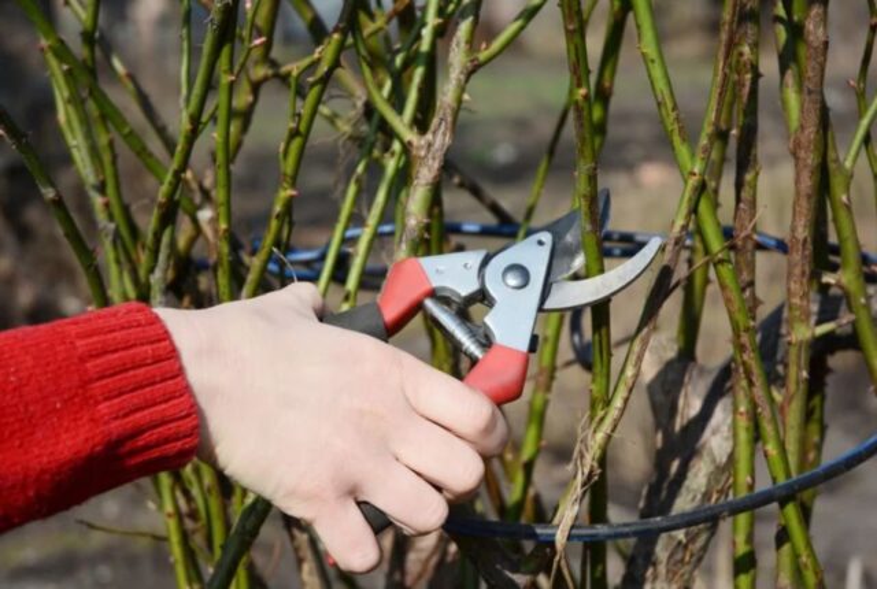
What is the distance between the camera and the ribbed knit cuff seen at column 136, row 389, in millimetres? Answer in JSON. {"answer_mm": 736}
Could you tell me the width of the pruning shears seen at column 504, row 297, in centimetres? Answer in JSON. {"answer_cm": 5.7}
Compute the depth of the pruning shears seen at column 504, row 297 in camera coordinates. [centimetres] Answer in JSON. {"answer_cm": 81.9}
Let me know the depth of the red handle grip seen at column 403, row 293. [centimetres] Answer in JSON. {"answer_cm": 80.9}
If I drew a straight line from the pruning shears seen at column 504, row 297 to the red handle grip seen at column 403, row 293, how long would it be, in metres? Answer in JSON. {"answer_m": 0.040}
